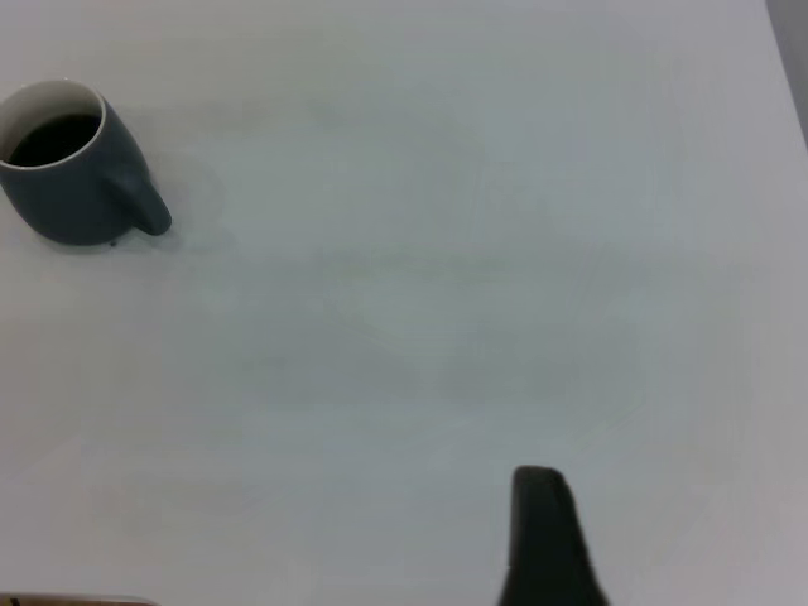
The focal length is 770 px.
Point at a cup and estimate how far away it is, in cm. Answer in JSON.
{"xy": [70, 183], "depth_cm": 49.2}
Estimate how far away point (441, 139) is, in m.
0.589
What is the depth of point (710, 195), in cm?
56.6
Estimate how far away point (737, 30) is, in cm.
64.6
